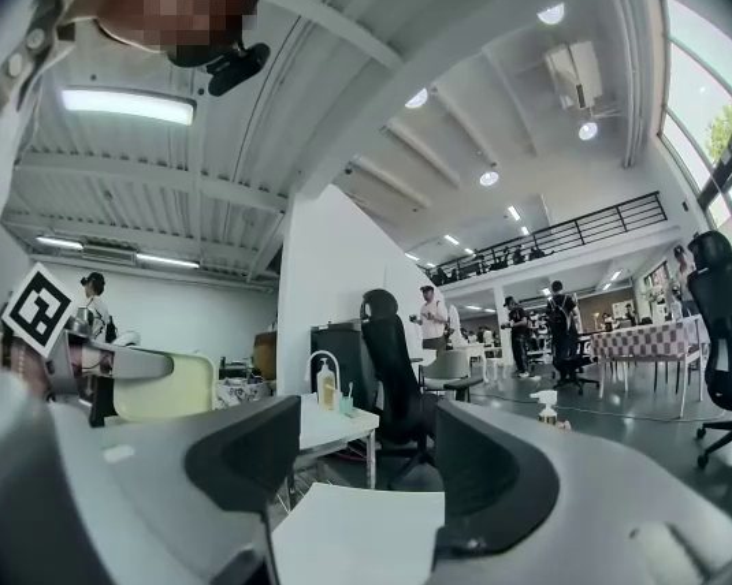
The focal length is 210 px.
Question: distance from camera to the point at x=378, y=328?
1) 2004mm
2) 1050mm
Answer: 2) 1050mm

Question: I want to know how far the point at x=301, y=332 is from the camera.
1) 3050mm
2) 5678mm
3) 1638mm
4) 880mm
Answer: 3) 1638mm

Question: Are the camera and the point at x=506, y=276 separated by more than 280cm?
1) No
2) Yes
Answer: 2) Yes

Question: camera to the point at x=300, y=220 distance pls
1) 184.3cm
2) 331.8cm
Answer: 1) 184.3cm

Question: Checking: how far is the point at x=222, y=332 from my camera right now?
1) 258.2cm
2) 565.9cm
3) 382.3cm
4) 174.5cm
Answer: 3) 382.3cm

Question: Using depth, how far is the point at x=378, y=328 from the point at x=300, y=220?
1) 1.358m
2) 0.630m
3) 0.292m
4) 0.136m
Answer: 1) 1.358m

